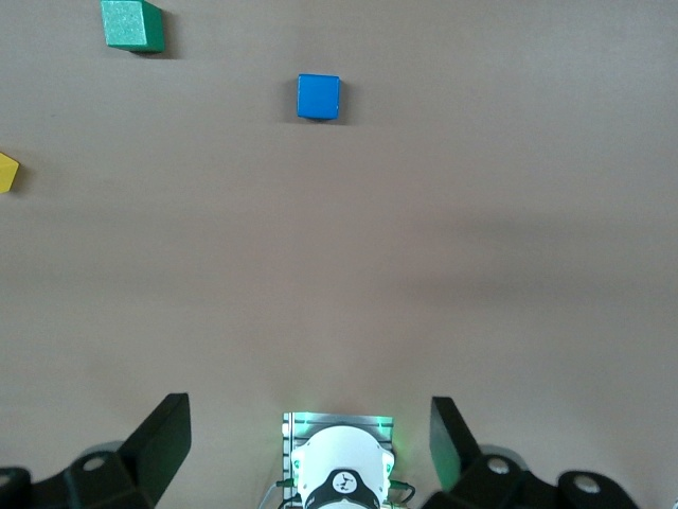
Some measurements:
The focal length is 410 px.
Query: Please work out how wide the block at pixel (x=316, y=89) is.
(A) 10.7 centimeters (B) 5.1 centimeters (C) 2.4 centimeters (D) 1.1 centimeters
Result: B
Query: Distance of the block at pixel (x=316, y=89) from the lens?
(A) 88.1 centimeters (B) 155.7 centimeters (C) 49.9 centimeters (D) 28.2 centimeters
Result: C
